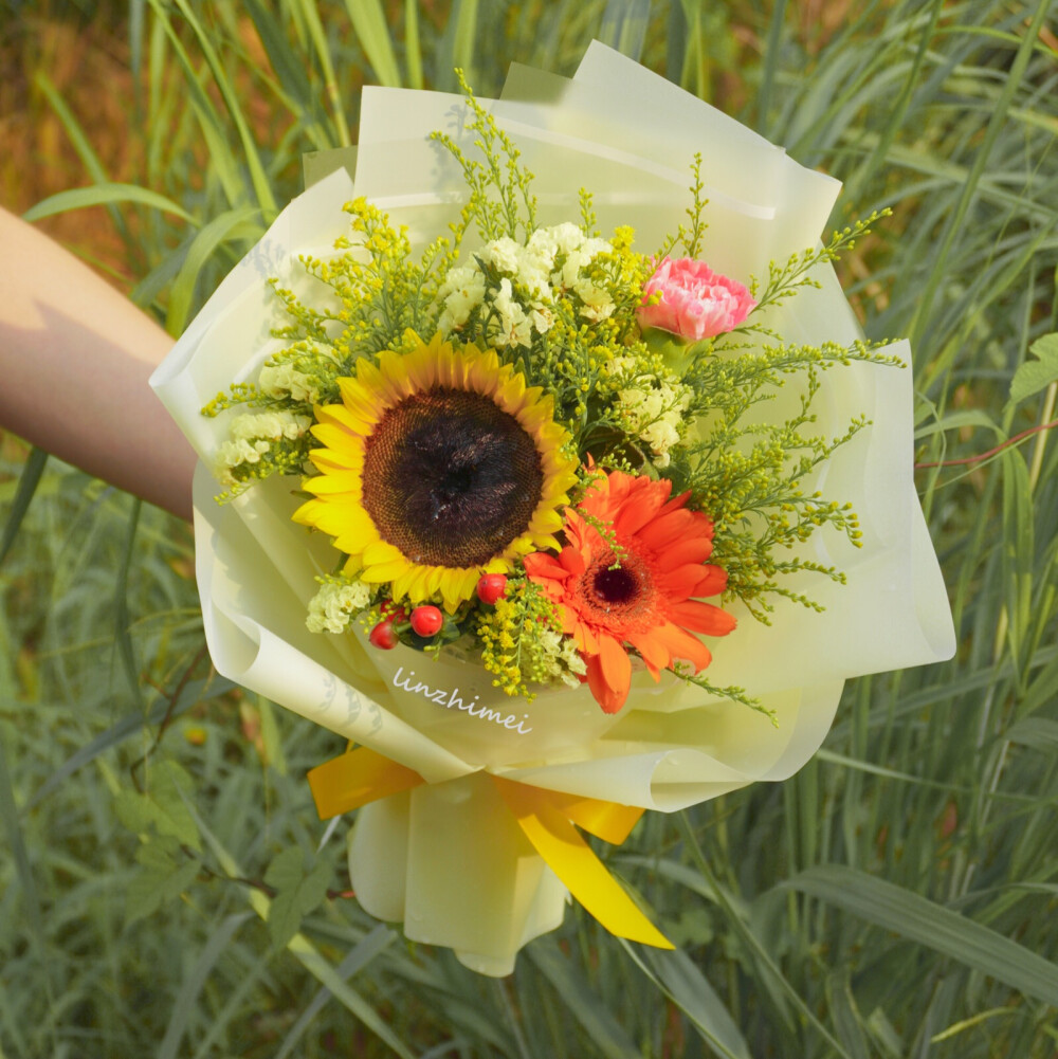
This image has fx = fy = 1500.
Measure the width of the cream wrapping paper from the image. About 34.9 centimeters
Jaw opening for the orange gerbera daisy? About 9.9 centimeters
Quick check: width of the bouquet at (547, 482)? About 32.5 centimeters
The pink carnation — how wide is it in reality? About 4.7 centimeters
